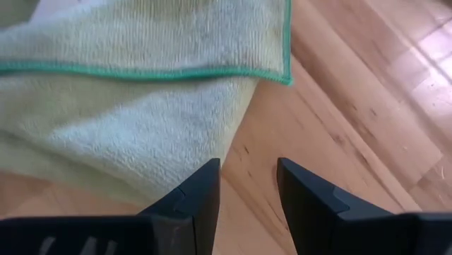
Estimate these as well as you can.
**Question:** What is the vertical displacement of the pale green towel located at (134, 106) from the gripper axis in the end effector's frame?
**Answer:** That's 1.7 cm up, gripper frame.

**Question:** Give the along-axis distance from the fingertip plane to the pale green towel located at (134, 106).
**Answer:** Around 4.6 cm forward.

**Question:** Could you work out how far sideways the hand must move to line up with the pale green towel located at (134, 106)?
**Answer:** 7.1 cm to the left or so.

